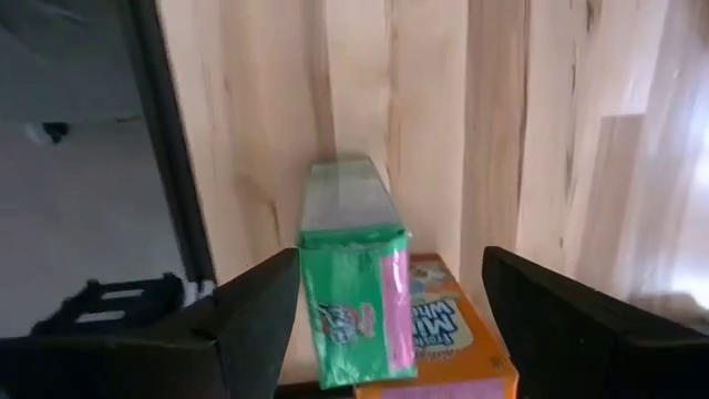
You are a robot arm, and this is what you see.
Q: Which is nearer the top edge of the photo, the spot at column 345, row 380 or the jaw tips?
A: The jaw tips.
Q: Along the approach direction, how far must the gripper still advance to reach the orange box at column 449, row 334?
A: 2.3 in.
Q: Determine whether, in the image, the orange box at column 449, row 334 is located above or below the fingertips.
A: Below.
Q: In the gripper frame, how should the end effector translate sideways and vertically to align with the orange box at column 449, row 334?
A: 1.4 in right, then 3.1 in down.
